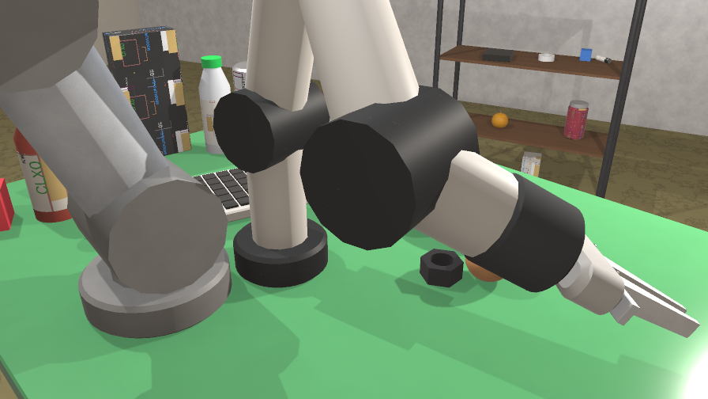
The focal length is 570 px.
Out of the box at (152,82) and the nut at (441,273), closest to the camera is the nut.
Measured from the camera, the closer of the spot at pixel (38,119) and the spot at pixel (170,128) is the spot at pixel (38,119).
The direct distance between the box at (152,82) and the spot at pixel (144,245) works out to 44 centimeters.
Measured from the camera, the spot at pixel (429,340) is 51 centimeters away.
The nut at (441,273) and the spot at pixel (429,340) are 9 centimeters apart.
